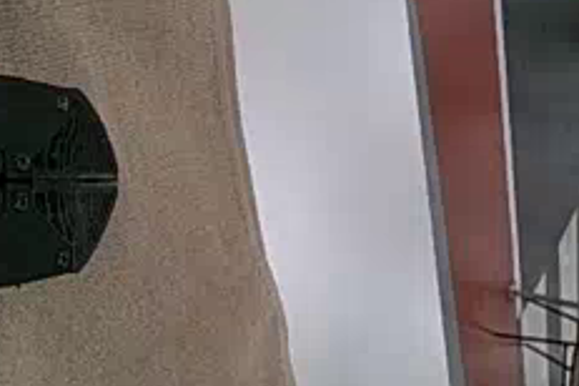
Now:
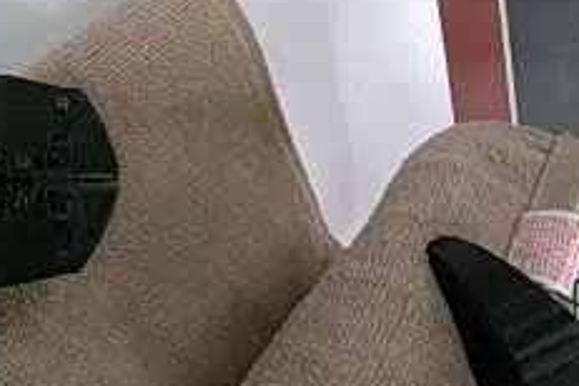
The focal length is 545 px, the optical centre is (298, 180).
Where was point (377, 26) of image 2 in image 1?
[348, 84]
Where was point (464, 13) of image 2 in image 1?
[464, 72]
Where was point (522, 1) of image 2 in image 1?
[522, 64]
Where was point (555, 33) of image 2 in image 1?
[553, 97]
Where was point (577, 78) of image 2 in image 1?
[575, 142]
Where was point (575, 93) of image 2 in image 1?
[572, 156]
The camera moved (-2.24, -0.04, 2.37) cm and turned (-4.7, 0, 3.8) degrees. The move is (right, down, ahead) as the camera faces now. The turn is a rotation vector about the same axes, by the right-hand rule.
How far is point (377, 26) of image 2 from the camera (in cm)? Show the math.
Match in image 1: (348, 84)
Lens distortion: small
Without the rotation = (348, 84) rotated by (4.7, 0, -3.8) degrees = (341, 34)
Parallax in x = 341 − 377 = -36 px
Pixels from centre = 341 − 298 = 43 px
Depth = (focal length × move right − pixels from centre × move ahead) ÷ parallax = (545 × (-2.24) − 43 × 2.37) ÷ (-36) = (-1220.8 − 101.91) ÷ (-36) = -1322.71 ÷ (-36) = 36.7 cm
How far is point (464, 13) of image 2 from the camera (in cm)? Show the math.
Match in image 1: (464, 72)
Lens distortion: small
Without the rotation = (464, 72) rotated by (4.7, 0, -3.8) degrees = (458, 14)
Parallax in x = 458 − 464 = -6 px, too small to triangulate
Depth by eye ≈ 251.6 cm
